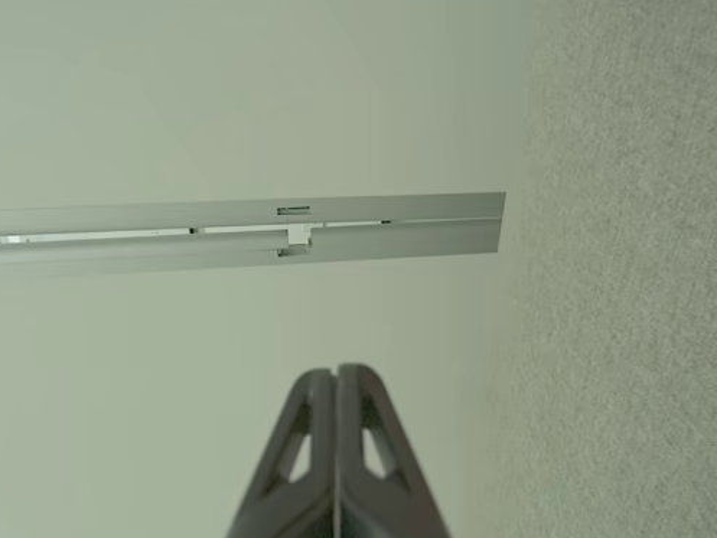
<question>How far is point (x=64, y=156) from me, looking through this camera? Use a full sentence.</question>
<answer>From the lens, point (x=64, y=156) is about 73.3 centimetres away.</answer>
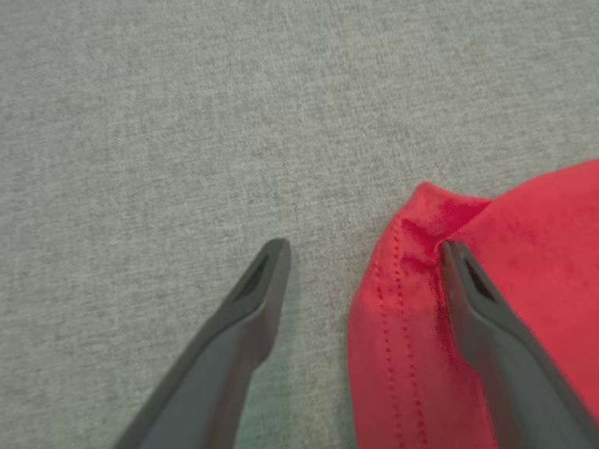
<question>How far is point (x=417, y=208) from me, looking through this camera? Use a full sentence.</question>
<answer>From the lens, point (x=417, y=208) is about 10.6 centimetres away.</answer>
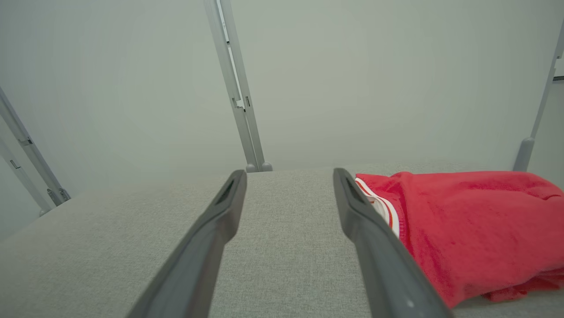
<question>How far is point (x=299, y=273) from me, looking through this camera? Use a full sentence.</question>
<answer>From the lens, point (x=299, y=273) is about 25.6 centimetres away.</answer>
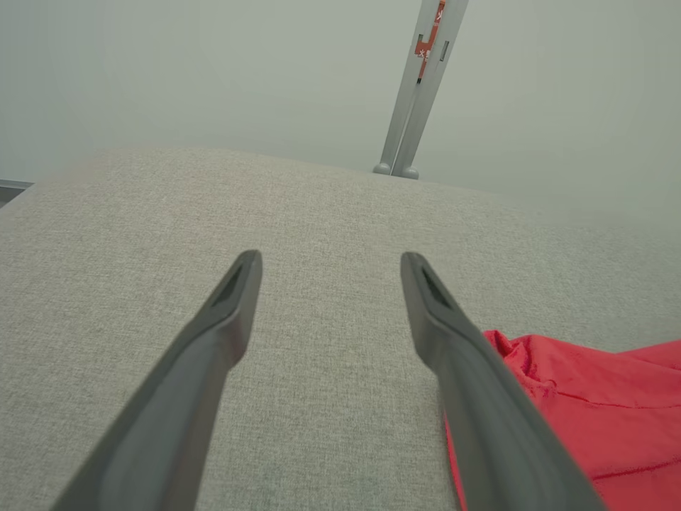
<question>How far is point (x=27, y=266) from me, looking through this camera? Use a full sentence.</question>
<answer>From the lens, point (x=27, y=266) is about 25.0 centimetres away.</answer>
